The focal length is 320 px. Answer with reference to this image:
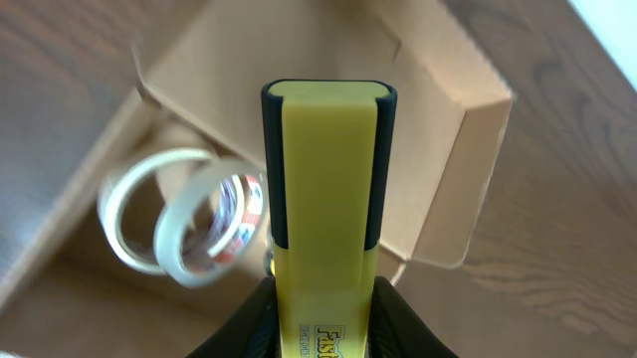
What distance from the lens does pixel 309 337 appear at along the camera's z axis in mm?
85

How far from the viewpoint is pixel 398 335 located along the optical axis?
6.1cm

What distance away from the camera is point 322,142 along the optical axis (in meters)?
0.062

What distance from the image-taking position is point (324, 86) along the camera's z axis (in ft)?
0.223

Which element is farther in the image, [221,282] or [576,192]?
[576,192]

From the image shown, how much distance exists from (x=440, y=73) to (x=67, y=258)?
0.303 meters

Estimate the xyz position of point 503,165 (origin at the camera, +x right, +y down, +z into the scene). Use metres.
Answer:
(0.222, -0.017, 0.390)

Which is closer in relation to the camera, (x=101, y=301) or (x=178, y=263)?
(x=178, y=263)

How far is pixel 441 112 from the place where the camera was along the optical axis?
0.246 metres

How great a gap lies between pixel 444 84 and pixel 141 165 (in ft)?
0.711

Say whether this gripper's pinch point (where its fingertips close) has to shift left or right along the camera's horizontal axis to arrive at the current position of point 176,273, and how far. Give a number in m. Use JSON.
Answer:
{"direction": "left", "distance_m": 0.093}

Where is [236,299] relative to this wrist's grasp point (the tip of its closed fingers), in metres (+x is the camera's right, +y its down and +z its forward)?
(-0.074, 0.074, 0.192)

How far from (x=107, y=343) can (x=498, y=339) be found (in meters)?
0.467

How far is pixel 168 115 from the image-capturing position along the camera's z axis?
0.794ft

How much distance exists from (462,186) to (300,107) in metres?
0.198

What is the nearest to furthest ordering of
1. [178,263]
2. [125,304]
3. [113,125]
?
[178,263], [113,125], [125,304]

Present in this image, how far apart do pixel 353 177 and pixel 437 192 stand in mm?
194

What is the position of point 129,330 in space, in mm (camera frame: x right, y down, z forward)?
(-153, 122, 257)

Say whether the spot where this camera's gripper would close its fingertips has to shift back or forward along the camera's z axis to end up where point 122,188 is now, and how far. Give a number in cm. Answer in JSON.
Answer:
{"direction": "forward", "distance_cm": 9.4}

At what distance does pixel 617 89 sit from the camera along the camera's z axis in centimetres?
45.3

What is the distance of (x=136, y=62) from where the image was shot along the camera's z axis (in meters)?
0.228

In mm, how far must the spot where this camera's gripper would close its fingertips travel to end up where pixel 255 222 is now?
166

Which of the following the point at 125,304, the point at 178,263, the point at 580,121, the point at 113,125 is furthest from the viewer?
the point at 580,121

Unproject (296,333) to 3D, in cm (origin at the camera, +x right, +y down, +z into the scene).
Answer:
(-0.6, 4.1, 8.5)

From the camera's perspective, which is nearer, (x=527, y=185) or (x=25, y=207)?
(x=25, y=207)

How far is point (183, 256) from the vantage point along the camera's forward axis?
0.244 m

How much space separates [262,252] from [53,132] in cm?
17.7
